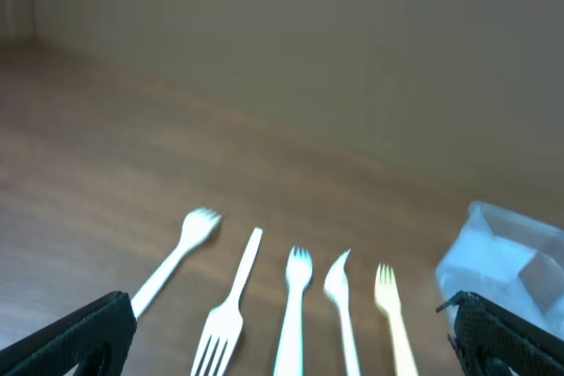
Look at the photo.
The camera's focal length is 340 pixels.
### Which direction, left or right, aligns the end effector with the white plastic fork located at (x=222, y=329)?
left

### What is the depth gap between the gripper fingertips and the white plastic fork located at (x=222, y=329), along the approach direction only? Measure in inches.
4.6 in

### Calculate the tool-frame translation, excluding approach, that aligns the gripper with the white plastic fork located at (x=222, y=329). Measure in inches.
left: 2.2 in, then down: 5.6 in

